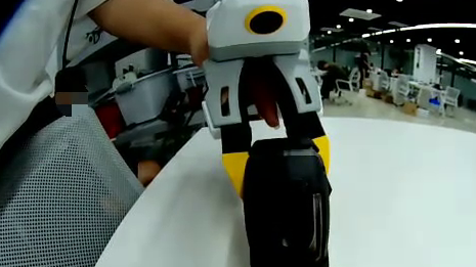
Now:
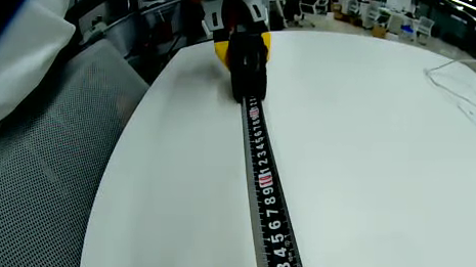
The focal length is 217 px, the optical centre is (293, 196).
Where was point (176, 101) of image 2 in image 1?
[162, 251]
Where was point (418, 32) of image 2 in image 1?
[445, 104]
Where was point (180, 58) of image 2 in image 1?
[191, 150]
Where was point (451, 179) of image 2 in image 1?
out of view
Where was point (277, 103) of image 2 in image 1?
out of view
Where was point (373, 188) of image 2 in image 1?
out of view
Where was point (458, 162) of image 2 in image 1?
out of view
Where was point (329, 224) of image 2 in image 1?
out of view
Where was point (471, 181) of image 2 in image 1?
out of view
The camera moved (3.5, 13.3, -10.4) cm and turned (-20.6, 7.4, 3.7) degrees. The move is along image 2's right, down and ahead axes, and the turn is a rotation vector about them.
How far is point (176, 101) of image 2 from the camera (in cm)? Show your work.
In image 1: (162, 251)
Lens distortion: too large to triangulate
Depth by eye: about 25.4 cm
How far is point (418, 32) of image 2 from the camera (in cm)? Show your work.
In image 1: (445, 104)
Lens distortion: too large to triangulate
Depth by eye: about 266.1 cm
